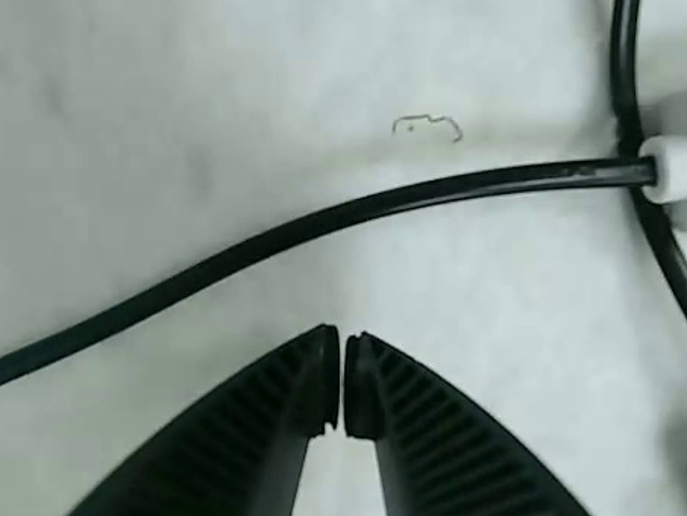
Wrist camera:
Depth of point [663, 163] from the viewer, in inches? Roughly 4.8in from the viewpoint.
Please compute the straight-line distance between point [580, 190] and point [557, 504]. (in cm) It's about 6.8cm.
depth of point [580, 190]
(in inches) It's roughly 5.4in from the lens.
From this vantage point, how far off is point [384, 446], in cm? Point [384, 446] sits about 10.6cm away.
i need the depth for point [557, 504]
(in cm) 9.0cm or so.
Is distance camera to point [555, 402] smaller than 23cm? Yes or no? Yes
